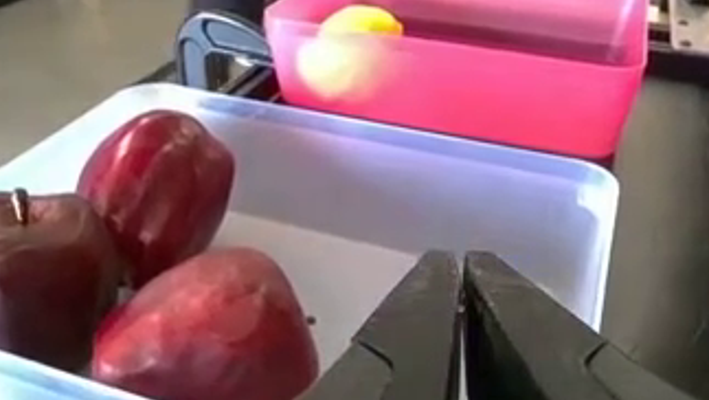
> What is the distance between the camera and the point at 466,7?
0.604 m
> Camera distance of the point at 525,300?
0.086 m
> How much distance separates the camera from the point at 565,396?
0.063 m
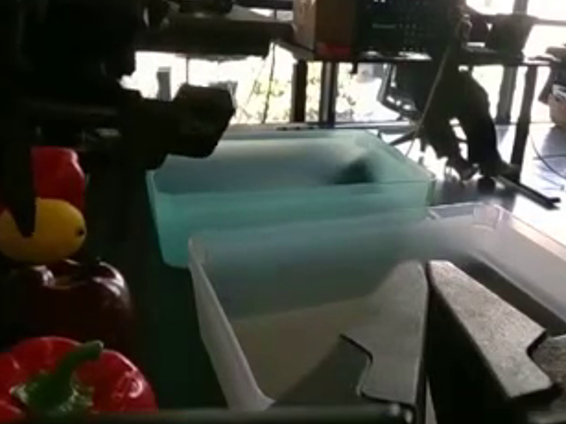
> What is the distance between the camera and the point at 408,227?
0.461 m
> Camera distance of the point at 520,63?
3.031 m
> How much distance separates the camera from the point at 205,347?
0.404 m
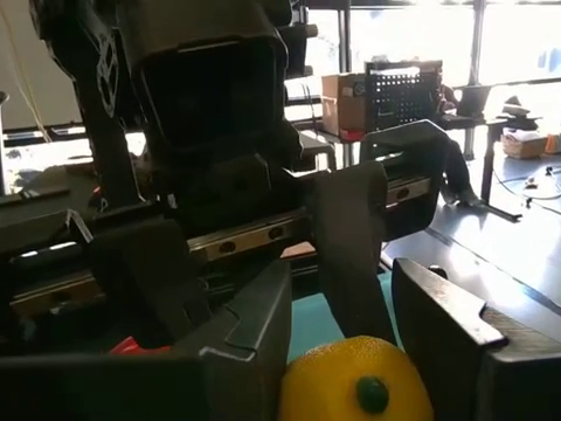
> What is the distance between the camera and the point at 494,273?
2.192 m
> Camera distance of the point at 27,116?
2.624 m
> How much distance separates the camera from the point at 255,94?
0.144 m
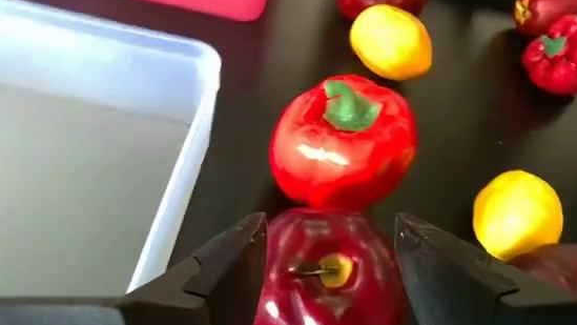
> What is the distance between the camera and the point at 455,84?
0.324 m
> Camera distance of the point at 459,229?
0.233 m
> How much distance separates the camera from the point at 452,290?
0.070 m
